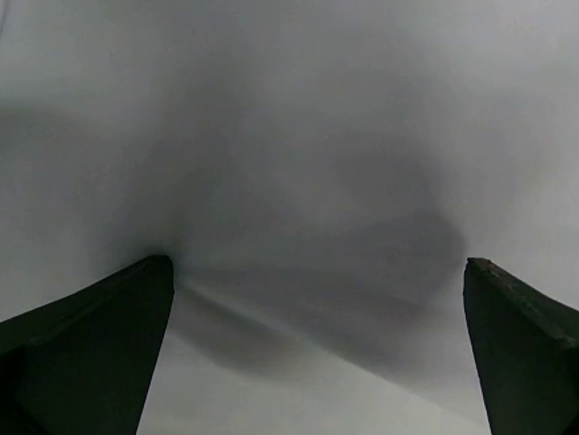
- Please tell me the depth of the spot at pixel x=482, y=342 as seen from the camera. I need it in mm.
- The spot at pixel x=482, y=342 lies at roughly 127 mm from the camera.
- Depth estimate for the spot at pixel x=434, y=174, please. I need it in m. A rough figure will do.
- The range from the camera to the spot at pixel x=434, y=174 is 0.14 m.
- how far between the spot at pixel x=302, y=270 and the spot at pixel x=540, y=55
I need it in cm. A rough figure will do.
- Measured in 3D, the distance from the spot at pixel x=302, y=270 to the spot at pixel x=540, y=55 is 9 cm.
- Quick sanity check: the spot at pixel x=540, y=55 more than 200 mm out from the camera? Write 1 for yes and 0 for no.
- 0
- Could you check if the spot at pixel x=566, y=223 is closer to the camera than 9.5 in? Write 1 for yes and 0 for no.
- 1
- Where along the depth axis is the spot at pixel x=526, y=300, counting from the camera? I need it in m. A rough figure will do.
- The spot at pixel x=526, y=300 has a depth from the camera of 0.10 m.
